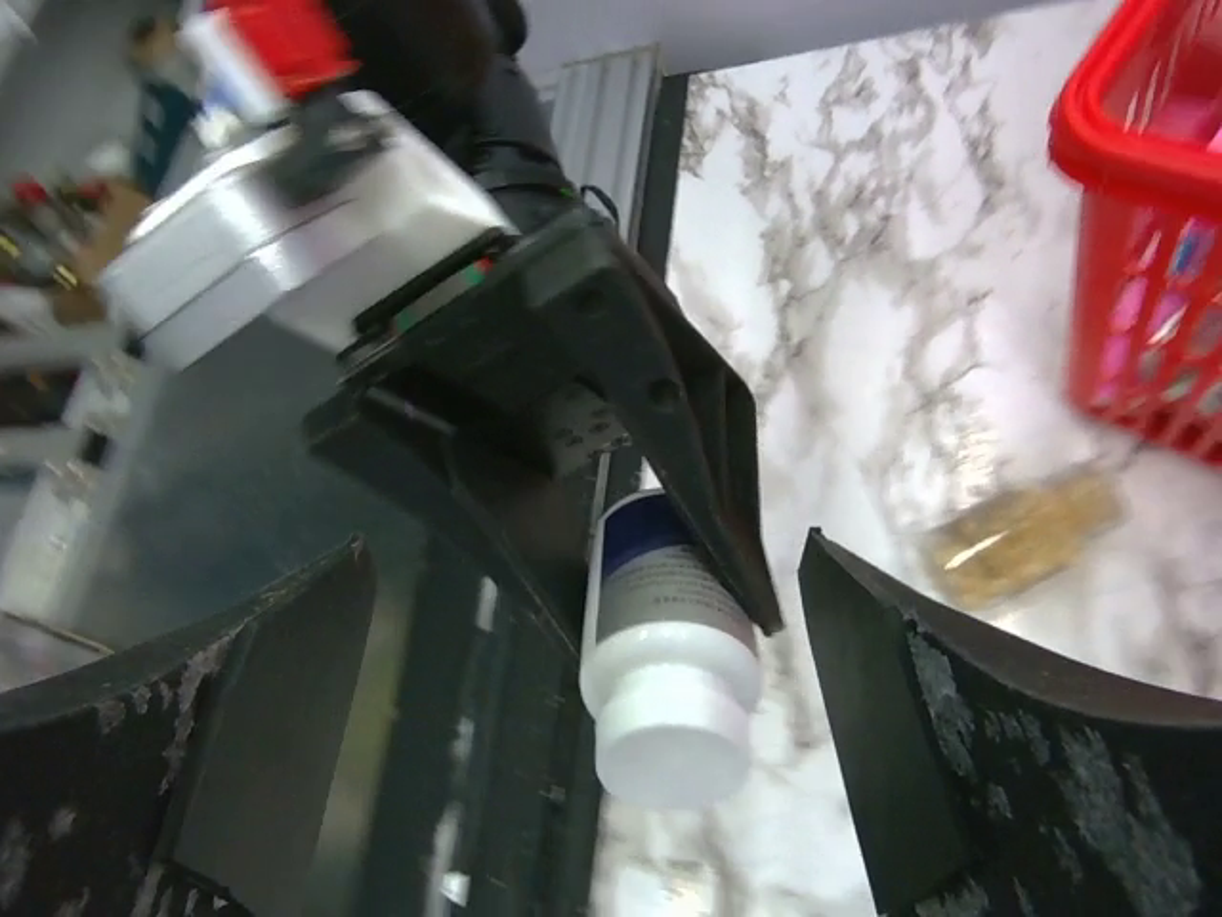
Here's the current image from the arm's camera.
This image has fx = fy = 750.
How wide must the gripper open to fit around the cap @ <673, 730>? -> Looks like 3.8 cm.
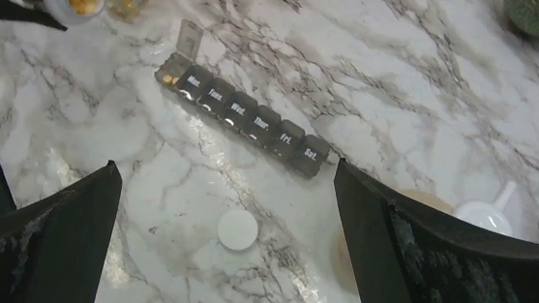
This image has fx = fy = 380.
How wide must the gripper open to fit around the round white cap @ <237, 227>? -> Looks like 3.7 cm.
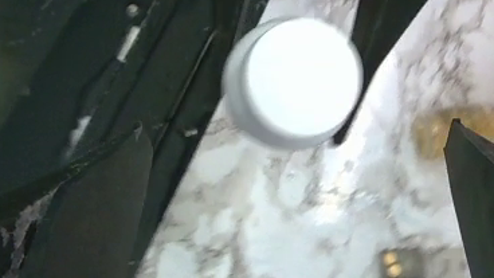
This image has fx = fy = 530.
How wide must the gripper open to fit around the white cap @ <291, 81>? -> Looks like 4.6 cm.
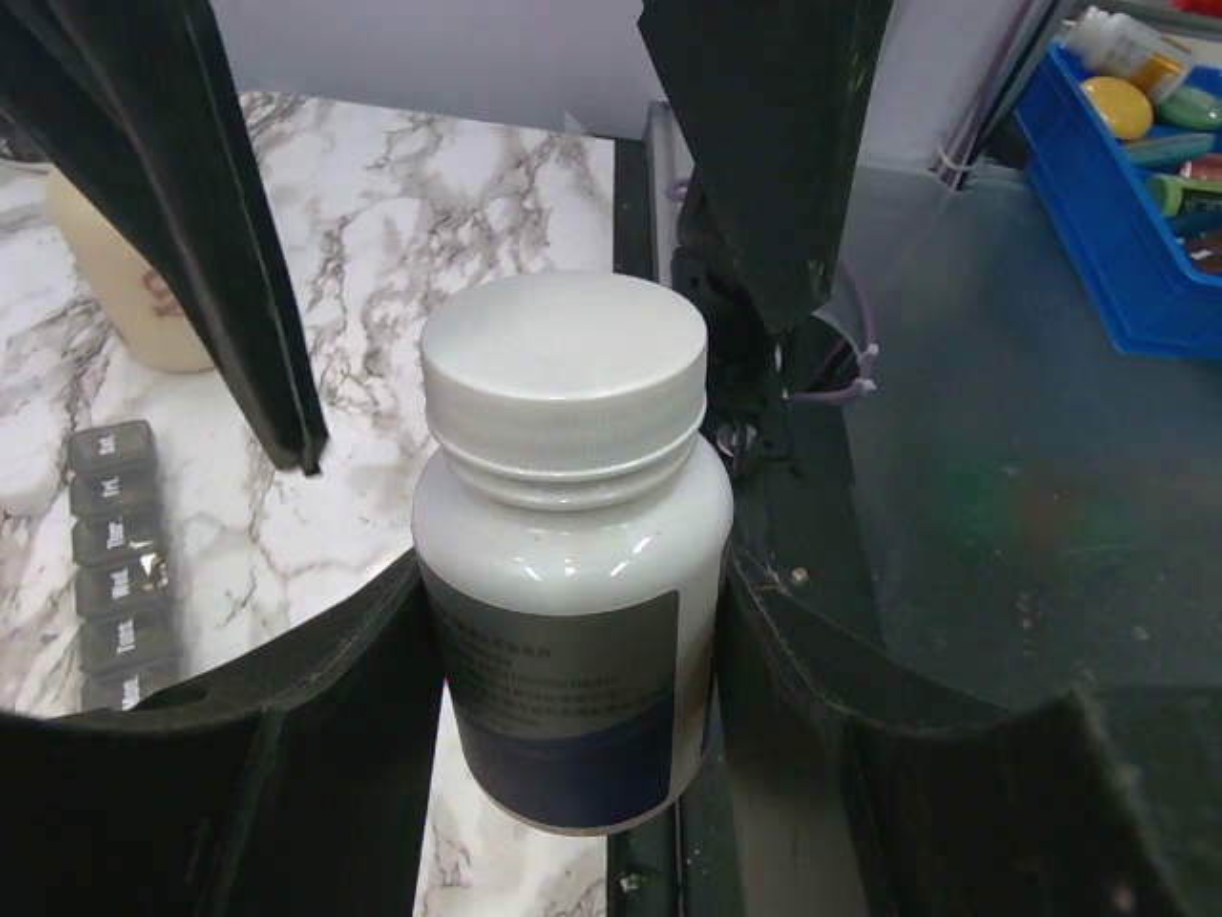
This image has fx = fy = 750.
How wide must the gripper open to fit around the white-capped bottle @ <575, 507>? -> Looks like 4.3 cm.
